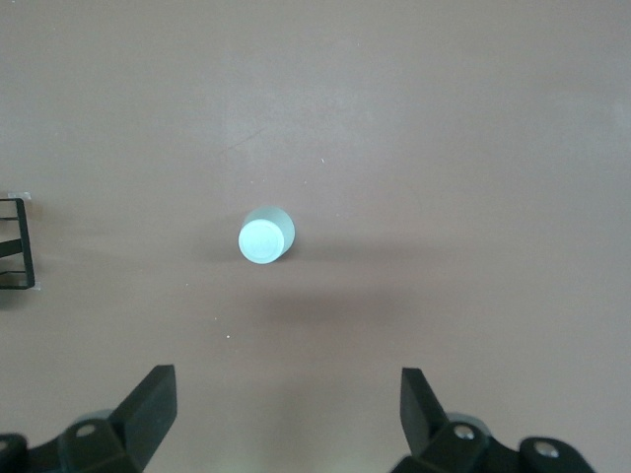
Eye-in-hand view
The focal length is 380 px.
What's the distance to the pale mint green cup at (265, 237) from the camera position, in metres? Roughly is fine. Maybe 0.47 metres.
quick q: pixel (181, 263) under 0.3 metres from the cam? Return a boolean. false
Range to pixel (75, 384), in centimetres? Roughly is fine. It's about 59 centimetres away.
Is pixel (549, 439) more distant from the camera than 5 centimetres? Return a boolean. true
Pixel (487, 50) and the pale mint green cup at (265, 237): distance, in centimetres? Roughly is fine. Roughly 39 centimetres in a straight line.
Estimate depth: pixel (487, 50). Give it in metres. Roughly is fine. Estimated at 0.52 metres.
